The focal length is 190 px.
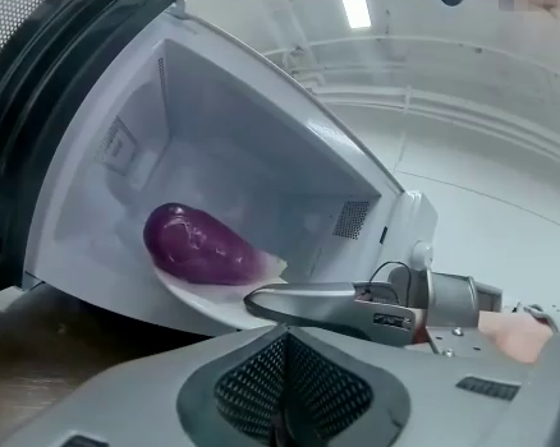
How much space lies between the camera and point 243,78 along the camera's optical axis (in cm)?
13.7

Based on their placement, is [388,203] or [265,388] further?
[388,203]

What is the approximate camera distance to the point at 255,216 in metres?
0.42

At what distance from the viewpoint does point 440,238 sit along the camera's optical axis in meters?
1.51

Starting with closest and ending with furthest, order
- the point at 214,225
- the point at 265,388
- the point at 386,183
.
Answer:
the point at 265,388 → the point at 214,225 → the point at 386,183

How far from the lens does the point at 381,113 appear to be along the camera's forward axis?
219.9 cm

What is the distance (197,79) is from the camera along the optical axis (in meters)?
0.15

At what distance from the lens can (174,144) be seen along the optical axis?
1.086ft

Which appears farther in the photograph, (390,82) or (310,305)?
(390,82)

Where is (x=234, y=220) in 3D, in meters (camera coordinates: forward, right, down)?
(0.406, -0.097, -0.007)

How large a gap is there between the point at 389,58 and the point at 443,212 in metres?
1.96

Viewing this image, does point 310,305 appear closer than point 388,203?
Yes

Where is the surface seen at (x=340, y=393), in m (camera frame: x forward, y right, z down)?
(0.057, 0.023, 0.066)

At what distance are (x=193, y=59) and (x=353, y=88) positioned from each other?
8.003ft

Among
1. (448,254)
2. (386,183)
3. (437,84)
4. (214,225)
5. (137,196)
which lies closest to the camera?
(214,225)

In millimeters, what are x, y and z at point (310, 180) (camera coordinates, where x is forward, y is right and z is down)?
(300, 47, -68)

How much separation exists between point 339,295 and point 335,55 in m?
3.02

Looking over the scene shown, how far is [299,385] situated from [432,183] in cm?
233.1

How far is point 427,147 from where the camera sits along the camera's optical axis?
181.7 centimetres

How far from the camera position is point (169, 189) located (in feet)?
1.14

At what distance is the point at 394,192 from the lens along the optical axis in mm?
238

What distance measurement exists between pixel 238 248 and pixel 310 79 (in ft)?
9.24

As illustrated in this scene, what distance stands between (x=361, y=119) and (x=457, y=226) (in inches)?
70.31
